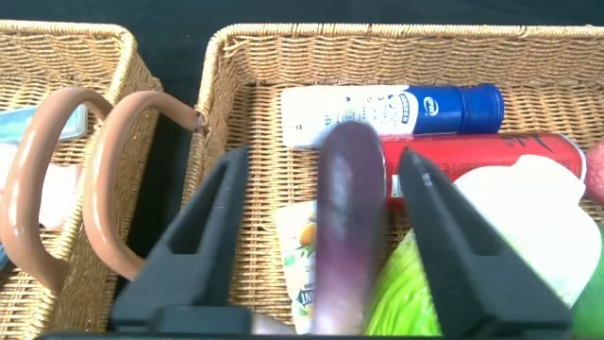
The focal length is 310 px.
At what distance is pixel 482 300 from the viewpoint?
7.6cm

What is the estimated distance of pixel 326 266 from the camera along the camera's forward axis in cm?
17.8

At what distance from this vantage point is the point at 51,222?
0.722 ft

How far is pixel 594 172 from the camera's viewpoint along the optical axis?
0.237m

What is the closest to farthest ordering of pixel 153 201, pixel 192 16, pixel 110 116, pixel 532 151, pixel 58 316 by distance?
pixel 110 116
pixel 58 316
pixel 532 151
pixel 153 201
pixel 192 16

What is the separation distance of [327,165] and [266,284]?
4.24 inches

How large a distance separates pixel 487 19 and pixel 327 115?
0.274 m

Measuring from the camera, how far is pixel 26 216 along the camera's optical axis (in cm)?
13.8

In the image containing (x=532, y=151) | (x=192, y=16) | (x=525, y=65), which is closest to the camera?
(x=532, y=151)

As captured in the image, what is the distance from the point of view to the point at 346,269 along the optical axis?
174mm

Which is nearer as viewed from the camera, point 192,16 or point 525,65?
point 525,65

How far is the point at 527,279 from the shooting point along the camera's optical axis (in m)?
0.079

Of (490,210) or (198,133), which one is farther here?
(198,133)

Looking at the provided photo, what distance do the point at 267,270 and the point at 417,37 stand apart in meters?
0.233

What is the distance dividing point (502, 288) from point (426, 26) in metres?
0.247

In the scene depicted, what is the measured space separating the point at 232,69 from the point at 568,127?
1.068 feet

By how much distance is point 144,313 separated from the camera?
70 millimetres

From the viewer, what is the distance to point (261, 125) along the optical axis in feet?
0.961

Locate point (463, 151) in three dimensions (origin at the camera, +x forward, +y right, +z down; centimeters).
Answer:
(21.4, 11.5, -1.5)

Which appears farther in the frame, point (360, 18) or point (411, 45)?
point (360, 18)

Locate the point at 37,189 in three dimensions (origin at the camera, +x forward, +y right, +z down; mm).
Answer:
(140, -122, 7)

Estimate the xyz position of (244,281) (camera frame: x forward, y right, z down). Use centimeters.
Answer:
(23.3, -4.2, 8.3)

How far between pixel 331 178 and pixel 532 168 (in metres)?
0.113
